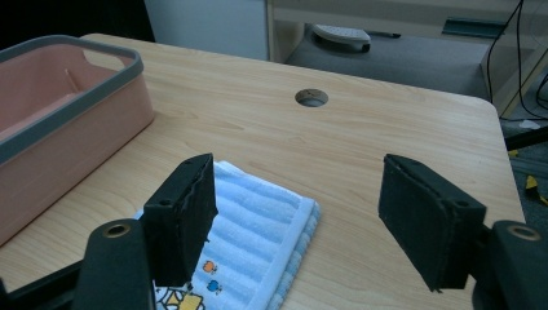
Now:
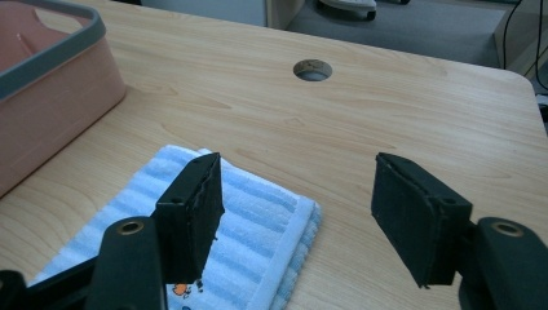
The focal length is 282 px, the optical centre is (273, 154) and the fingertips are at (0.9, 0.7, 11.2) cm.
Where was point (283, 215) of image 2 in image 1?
[290, 210]
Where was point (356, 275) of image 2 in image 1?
[349, 259]
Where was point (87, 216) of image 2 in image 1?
[127, 215]
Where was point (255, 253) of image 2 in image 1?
[267, 240]
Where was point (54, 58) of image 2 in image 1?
[106, 89]
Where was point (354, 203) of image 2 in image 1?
[347, 204]
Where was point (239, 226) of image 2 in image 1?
[254, 220]
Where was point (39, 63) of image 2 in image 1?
[95, 94]
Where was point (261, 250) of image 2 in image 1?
[272, 237]
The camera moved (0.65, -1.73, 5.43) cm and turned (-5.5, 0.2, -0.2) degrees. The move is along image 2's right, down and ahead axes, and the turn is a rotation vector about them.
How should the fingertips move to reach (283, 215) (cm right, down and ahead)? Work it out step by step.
Match in image 1: (290, 210)
Lens distortion: small
With the camera's turn undone = (290, 210) rotated by (5.5, -0.2, 0.2) degrees = (289, 182)
Disparity in y = 182 - 215 = -33 px
Pixels from centre = 182 - 154 = 28 px
Depth = (focal length * move down - pixels from centre * move ahead) / disparity = (282 * (-1.73) - 28 * 5.43) / (-33) = (-487.86 - 152.04) / (-33) = -639.9 / (-33) = 19.4 cm
Right of the camera = (x - centre x) * depth / focal length = (283 - 273) * 19.4 / 282 = 0.7 cm
Down from the camera = (y - centre y) * depth / focal length = (215 - 154) * 19.4 / 282 = 4.2 cm
From the fingertips = (right, down, depth) - fingertips = (0.7, 4.2, 19.4) - (0.9, 0.7, 11.2) = (-0.2, 3.5, 8.2) cm
Between the fingers? no
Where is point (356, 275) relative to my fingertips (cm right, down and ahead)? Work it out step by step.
Match in image 1: (349, 259)
Lens distortion: small
With the camera's turn undone = (349, 259) rotated by (5.5, -0.2, 0.2) degrees = (345, 229)
Disparity in y = 229 - 275 = -46 px
Pixels from centre = 229 - 154 = 75 px
Depth = (focal length * move down - pixels from centre * move ahead) / disparity = (282 * (-1.73) - 75 * 5.43) / (-46) = (-487.86 - 407.25) / (-46) = -895.11 / (-46) = 19.5 cm
Right of the camera = (x - centre x) * depth / focal length = (356 - 273) * 19.5 / 282 = 5.7 cm
Down from the camera = (y - centre y) * depth / focal length = (275 - 154) * 19.5 / 282 = 8.4 cm
From the fingertips = (right, down, depth) - fingertips = (5.7, 8.4, 19.5) - (0.9, 0.7, 11.2) = (4.8, 7.7, 8.3) cm
Between the fingers? no
